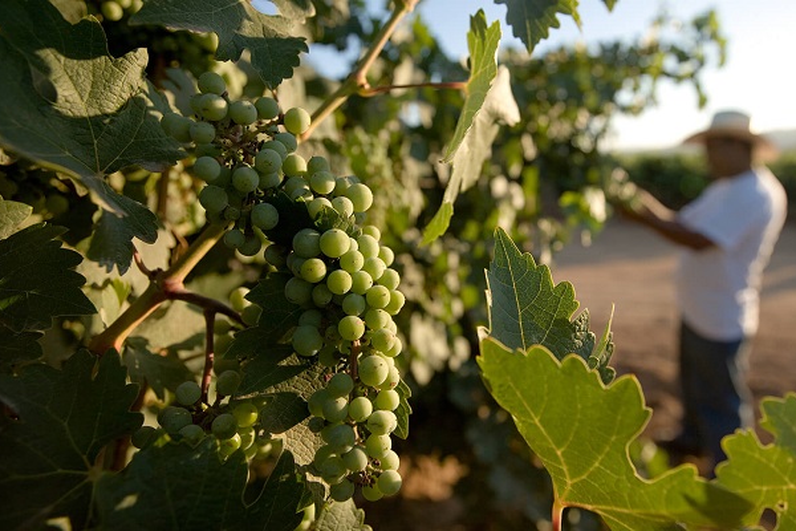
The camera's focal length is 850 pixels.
distance between the blue jeans seen at (713, 390) and the straw hat seen at (738, 132) (feet):
4.4
the man seen at (721, 279) observed depth (feet):
13.1
depth margin the white t-shirt seen at (732, 252) over pixel (129, 92) (feet):
8.8
the straw hat seen at (738, 132) depth value (feet):
14.5
the man seen at (721, 279) → the white t-shirt seen at (732, 252) length (feet):
0.5
